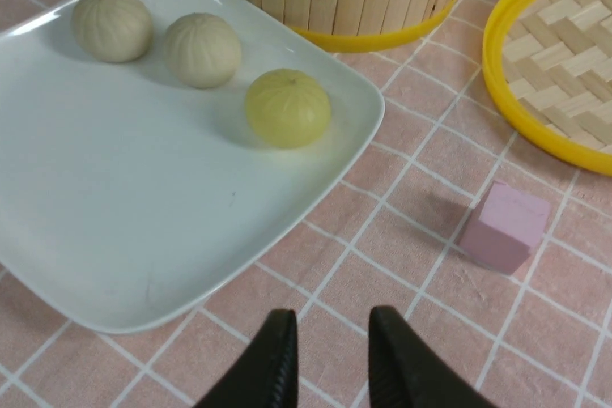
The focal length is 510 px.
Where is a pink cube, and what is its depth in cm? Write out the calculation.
Pixel: (510, 214)
Endpoints: (488, 265), (523, 192)
Size in the image = sqrt((523 - 488)^2 + (265 - 192)^2) = 81 px
True size ≈ 4.7 cm
Distance = focal length * true size / size in the image = 510 * 4.7 / 81 = 29.6 cm
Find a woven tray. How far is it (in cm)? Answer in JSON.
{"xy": [583, 44], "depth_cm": 39.5}
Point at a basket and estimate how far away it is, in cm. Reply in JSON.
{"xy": [349, 26], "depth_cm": 37.3}
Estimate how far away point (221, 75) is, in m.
0.341
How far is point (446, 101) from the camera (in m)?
0.373
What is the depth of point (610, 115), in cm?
35.9
